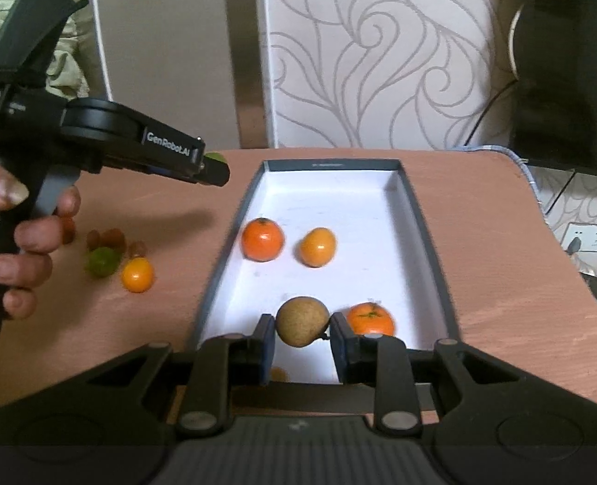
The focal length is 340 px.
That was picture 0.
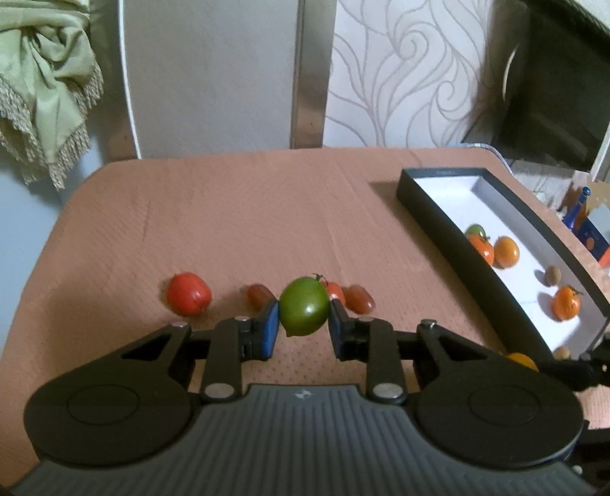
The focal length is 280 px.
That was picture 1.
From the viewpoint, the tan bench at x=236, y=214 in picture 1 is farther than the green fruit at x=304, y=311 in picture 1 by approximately 16.5 cm.
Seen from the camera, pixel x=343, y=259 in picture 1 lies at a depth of 26.8 cm.
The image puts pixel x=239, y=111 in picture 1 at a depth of 43.0 cm.
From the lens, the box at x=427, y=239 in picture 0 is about 28.2 cm away.
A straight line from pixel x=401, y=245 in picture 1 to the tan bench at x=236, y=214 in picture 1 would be 18.1 cm long.
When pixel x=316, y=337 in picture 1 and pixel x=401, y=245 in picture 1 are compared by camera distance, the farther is pixel x=401, y=245 in picture 1.
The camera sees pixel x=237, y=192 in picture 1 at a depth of 34.1 cm.
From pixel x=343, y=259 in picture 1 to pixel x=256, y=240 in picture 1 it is 8.7 cm.
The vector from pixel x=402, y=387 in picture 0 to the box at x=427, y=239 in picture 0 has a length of 23.4 cm.
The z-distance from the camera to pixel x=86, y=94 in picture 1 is 29.6 cm.
